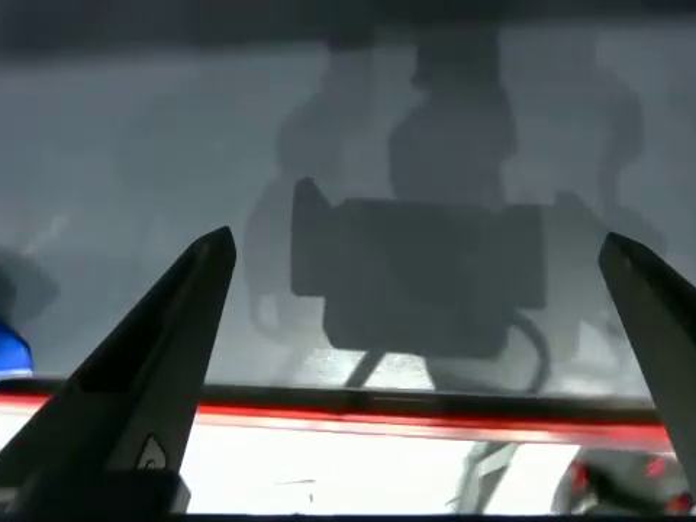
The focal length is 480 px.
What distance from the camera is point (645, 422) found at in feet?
0.497

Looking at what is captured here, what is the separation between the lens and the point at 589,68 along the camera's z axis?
15.4 cm

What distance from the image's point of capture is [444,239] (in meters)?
0.164

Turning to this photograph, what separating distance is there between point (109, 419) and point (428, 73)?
5.54 inches

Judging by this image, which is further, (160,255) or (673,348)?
(160,255)

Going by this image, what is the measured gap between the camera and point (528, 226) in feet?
0.521

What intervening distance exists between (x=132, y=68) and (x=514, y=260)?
0.155 m

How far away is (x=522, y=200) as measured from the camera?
0.522ft

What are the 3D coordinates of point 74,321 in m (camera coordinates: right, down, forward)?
(-0.103, 0.023, 0.188)

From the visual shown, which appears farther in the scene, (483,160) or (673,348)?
(483,160)

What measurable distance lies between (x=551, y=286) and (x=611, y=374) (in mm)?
36

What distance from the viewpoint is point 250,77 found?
0.175 meters

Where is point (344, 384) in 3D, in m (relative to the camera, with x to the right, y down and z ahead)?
(-0.001, 0.045, 0.172)

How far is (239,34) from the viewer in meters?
0.175

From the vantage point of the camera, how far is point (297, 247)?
17.2cm

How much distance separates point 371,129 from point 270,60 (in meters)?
0.044

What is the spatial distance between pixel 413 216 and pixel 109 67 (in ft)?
0.414

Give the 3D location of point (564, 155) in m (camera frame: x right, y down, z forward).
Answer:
(0.073, -0.035, 0.156)

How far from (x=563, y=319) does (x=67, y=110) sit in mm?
196

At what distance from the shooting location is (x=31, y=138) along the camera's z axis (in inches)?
7.54

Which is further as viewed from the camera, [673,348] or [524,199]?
[524,199]
